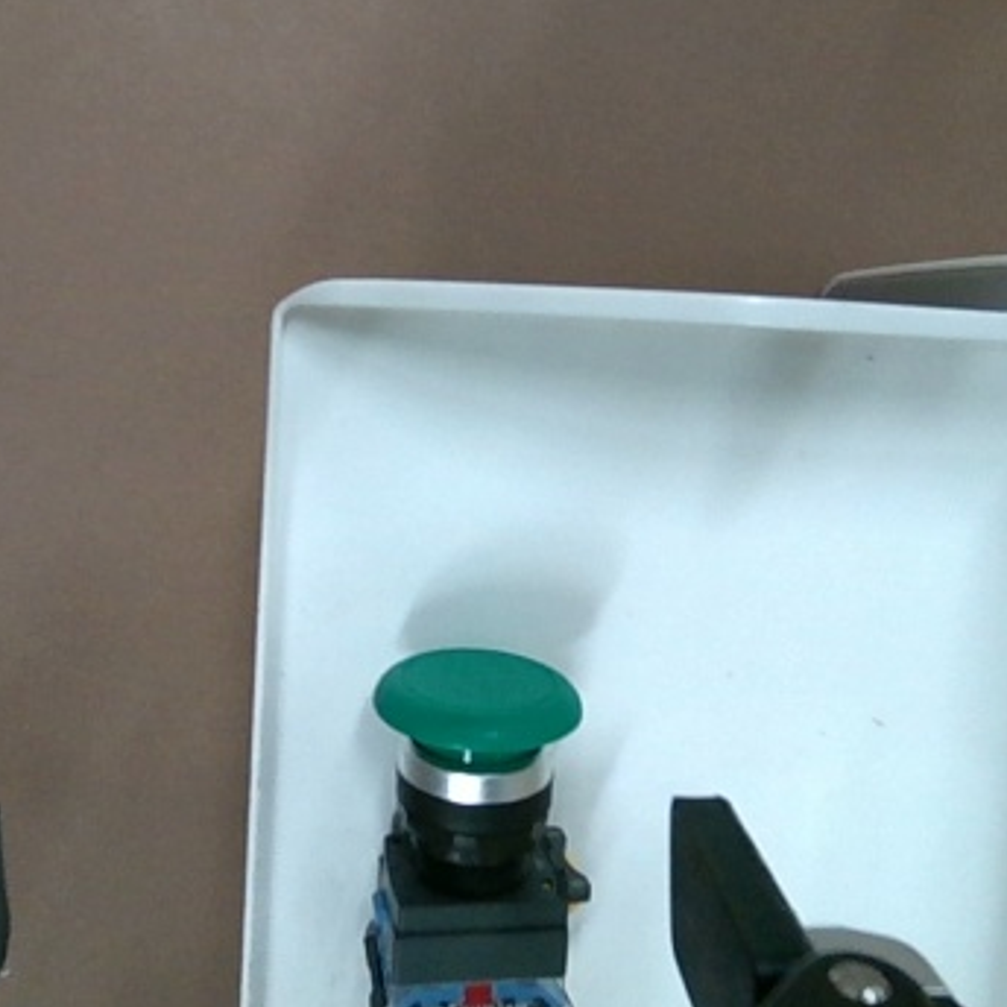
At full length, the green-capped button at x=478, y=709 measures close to 4.1 centimeters.
